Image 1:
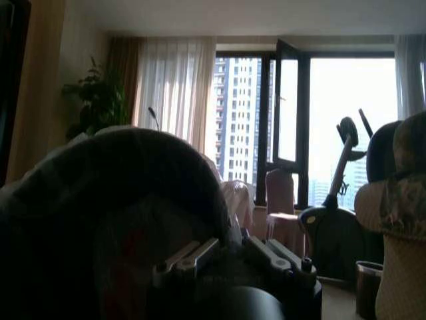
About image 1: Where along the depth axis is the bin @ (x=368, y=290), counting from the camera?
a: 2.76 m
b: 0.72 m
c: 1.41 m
c
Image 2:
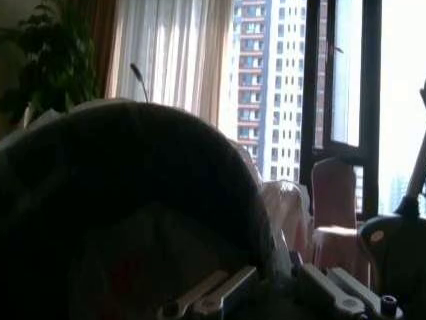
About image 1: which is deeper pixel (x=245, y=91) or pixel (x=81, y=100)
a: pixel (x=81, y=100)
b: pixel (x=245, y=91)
b
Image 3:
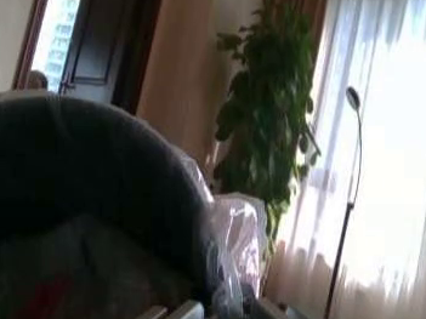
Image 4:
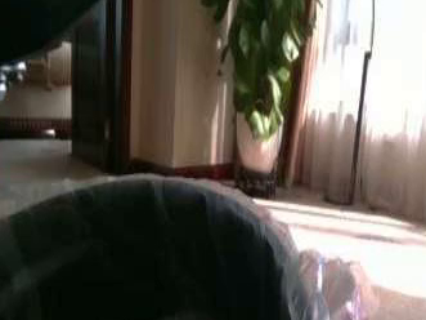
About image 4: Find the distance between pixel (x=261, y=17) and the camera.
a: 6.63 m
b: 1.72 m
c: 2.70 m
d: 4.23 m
c
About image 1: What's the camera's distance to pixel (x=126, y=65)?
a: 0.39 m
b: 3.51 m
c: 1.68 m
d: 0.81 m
b
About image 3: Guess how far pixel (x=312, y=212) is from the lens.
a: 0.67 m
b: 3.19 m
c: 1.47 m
b
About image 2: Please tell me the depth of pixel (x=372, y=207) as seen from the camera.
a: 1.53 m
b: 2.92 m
b
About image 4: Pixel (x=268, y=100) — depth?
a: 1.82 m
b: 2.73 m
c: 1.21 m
b
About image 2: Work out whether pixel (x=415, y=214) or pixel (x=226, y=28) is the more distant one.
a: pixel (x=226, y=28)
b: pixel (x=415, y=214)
a
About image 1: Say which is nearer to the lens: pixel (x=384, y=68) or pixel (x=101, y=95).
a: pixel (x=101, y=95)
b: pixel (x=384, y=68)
a
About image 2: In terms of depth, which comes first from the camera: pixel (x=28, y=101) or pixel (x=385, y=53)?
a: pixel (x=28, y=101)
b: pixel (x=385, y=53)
a
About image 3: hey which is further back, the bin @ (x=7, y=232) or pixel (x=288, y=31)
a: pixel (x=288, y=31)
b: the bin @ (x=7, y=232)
a
